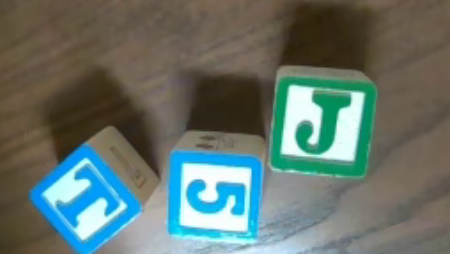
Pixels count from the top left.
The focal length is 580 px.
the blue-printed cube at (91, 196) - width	4 centimeters
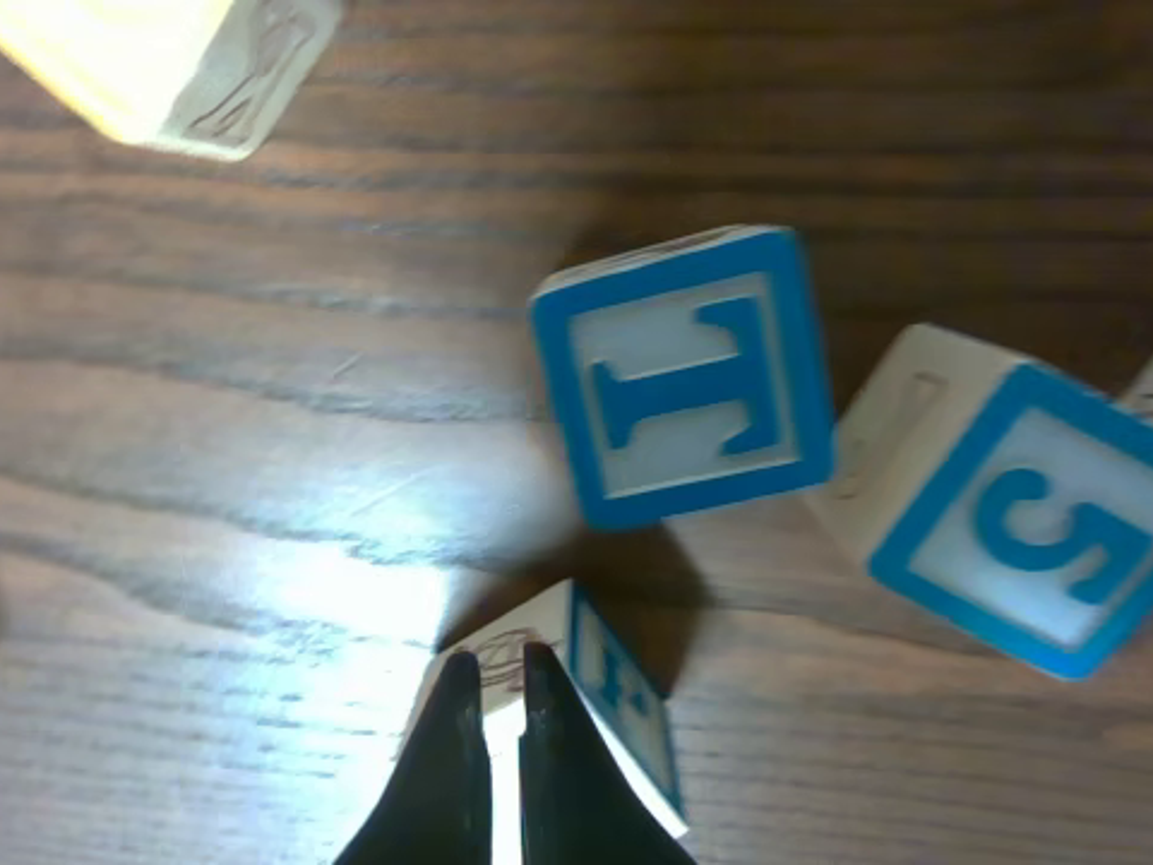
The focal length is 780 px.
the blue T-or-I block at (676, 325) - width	3 centimeters
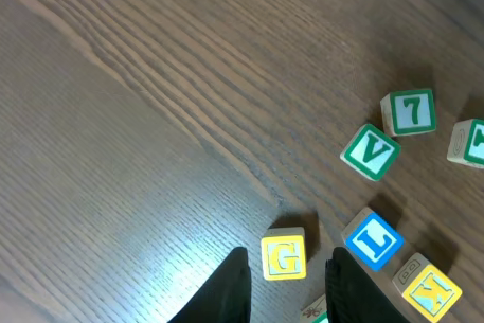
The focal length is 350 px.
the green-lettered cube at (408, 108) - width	3 centimeters
